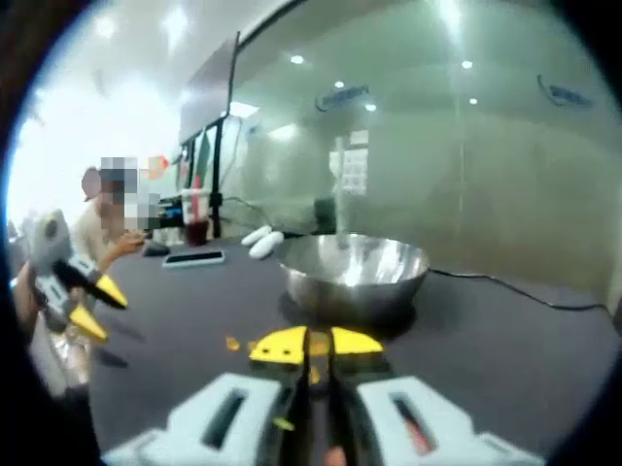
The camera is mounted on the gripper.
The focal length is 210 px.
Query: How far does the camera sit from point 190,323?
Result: The depth is 21.6 centimetres.
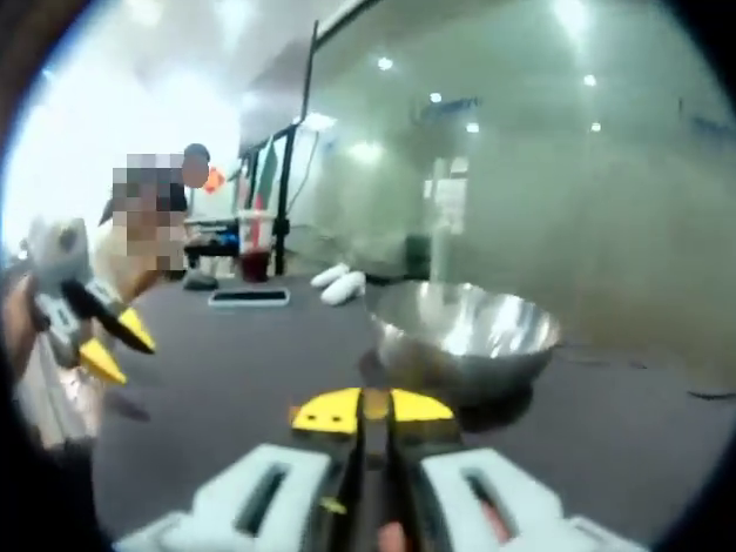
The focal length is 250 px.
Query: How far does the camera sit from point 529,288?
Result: The depth is 46.8 centimetres.
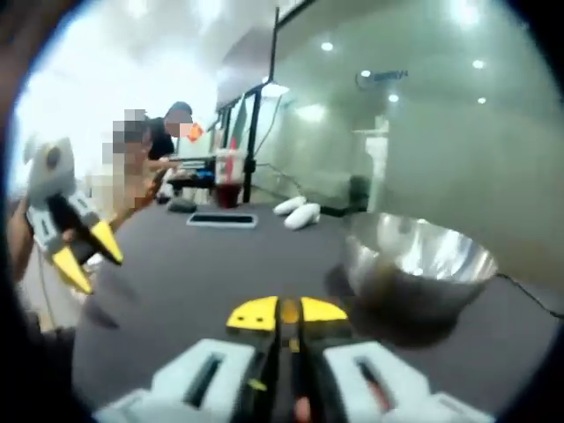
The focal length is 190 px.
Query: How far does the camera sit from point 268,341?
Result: The depth is 6.2 centimetres.
